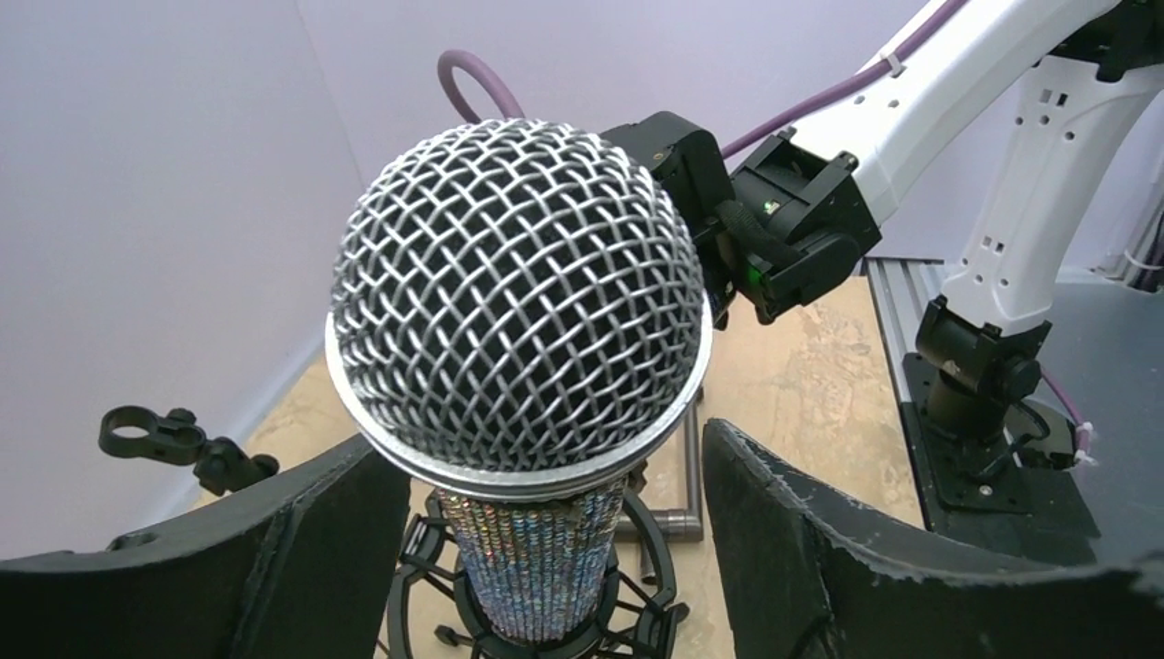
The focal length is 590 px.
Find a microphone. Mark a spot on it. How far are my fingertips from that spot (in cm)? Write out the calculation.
Where the fingertips would meet: pixel (559, 431), depth ≈ 14.8 cm
Microphone: pixel (519, 295), depth ≈ 7.3 cm
Forward = object depth - fingertip depth = 7.3 - 14.8 = -7.5 cm
Right of the fingertips ≈ -0.1 cm
Down from the fingertips ≈ -2.9 cm
Distance = sqrt(forward^2 + right^2 + down^2) = sqrt((-7.5)^2 + (-0.1)^2 + (-2.9)^2) = 8.0 cm
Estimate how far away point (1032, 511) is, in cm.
48.7
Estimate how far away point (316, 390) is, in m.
0.725
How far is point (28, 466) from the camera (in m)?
0.488
